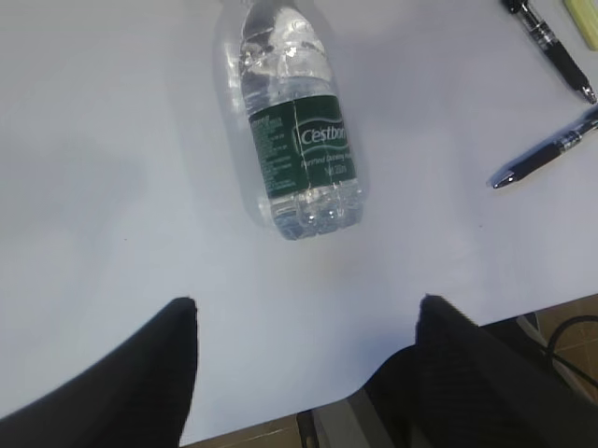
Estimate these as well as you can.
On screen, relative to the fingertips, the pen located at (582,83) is higher.
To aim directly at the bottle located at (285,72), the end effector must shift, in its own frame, up.
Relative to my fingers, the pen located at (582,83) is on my right.
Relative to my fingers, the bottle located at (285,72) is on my left.
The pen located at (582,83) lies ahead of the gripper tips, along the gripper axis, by 0.251 meters.
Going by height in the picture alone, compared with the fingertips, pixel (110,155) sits higher.
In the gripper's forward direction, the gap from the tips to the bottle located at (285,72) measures 0.184 meters.
